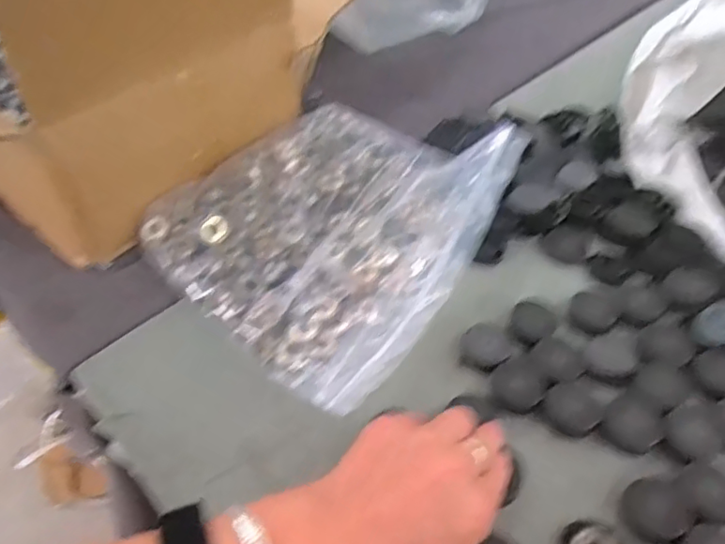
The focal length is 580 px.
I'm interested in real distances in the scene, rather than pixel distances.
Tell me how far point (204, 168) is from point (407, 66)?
305 mm

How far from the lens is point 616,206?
46.8 centimetres

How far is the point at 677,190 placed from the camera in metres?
0.477

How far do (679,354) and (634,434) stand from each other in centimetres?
7.5

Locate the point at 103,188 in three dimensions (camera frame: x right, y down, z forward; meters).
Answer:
(-0.192, -0.062, 0.432)

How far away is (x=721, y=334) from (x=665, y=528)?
141 mm

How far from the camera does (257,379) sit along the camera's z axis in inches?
15.22

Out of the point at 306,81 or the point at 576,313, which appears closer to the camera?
the point at 576,313

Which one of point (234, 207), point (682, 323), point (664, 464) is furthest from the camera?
point (234, 207)

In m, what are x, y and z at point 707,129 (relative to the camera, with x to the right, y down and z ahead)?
(0.325, -0.134, 0.548)

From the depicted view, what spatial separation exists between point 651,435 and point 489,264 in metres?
0.165

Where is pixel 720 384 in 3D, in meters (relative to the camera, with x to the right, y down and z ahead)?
(0.225, 0.070, 0.365)

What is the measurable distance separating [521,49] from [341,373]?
19.28 inches

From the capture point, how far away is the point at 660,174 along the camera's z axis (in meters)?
0.485

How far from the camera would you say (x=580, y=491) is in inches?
13.17

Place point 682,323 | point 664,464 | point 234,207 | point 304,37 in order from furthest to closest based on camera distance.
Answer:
1. point 304,37
2. point 234,207
3. point 682,323
4. point 664,464

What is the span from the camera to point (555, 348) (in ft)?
1.278

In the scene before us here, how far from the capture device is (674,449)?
0.343m

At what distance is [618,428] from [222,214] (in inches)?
12.54

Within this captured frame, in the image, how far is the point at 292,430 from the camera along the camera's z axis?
376mm

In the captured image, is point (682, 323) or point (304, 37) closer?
point (682, 323)

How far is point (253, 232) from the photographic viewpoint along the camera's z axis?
44.9 cm

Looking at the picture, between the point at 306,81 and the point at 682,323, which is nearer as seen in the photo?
the point at 682,323
